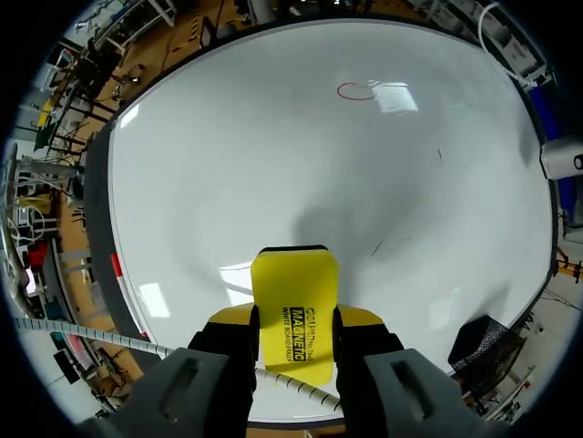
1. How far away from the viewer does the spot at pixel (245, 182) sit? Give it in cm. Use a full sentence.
From where the picture was taken, the spot at pixel (245, 182) is about 17.6 cm away.
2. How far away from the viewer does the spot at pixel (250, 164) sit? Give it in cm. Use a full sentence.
From where the picture was taken, the spot at pixel (250, 164) is about 17.5 cm away.
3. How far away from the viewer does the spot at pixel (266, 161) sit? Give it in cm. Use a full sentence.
From where the picture was taken, the spot at pixel (266, 161) is about 17.3 cm away.
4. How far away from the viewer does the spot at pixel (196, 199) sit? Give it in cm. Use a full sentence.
From where the picture was taken, the spot at pixel (196, 199) is about 18.2 cm away.
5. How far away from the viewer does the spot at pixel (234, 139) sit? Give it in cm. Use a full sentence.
From where the picture was taken, the spot at pixel (234, 139) is about 17.5 cm away.
